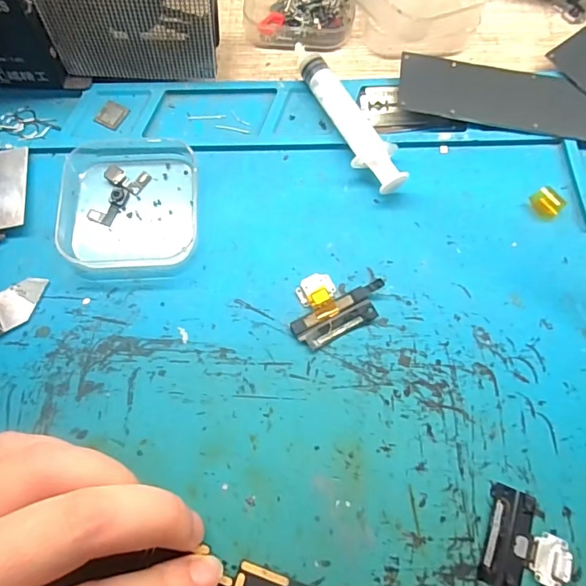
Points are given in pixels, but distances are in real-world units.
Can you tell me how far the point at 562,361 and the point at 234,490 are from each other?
0.144 m

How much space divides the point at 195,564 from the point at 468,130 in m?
0.224

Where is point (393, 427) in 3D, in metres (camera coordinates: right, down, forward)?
(0.039, 0.053, 0.201)

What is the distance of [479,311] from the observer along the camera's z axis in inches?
8.55

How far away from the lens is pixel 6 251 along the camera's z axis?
21.1 cm

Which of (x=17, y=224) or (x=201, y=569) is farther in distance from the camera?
(x=17, y=224)

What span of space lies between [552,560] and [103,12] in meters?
0.286

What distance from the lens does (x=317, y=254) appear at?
22.1 centimetres

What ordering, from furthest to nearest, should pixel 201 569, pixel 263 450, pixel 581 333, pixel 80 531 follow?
pixel 581 333
pixel 263 450
pixel 201 569
pixel 80 531

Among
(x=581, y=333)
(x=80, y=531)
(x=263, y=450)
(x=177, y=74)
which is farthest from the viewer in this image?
(x=177, y=74)

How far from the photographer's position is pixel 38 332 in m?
0.201

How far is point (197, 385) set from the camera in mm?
200

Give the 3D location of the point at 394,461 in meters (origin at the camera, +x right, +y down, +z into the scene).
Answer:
(0.039, 0.065, 0.197)

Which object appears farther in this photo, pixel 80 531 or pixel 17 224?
pixel 17 224

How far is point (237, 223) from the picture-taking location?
0.729 feet

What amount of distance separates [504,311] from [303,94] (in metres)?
0.142

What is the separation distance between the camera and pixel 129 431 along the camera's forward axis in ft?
0.633

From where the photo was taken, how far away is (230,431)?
19.6 centimetres

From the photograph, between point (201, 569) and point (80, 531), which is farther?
point (201, 569)

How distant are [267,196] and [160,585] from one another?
160 millimetres

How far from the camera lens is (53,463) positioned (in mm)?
148

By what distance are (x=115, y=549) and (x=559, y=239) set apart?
0.219 meters

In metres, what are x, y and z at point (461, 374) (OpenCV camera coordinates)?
(0.069, 0.033, 0.209)
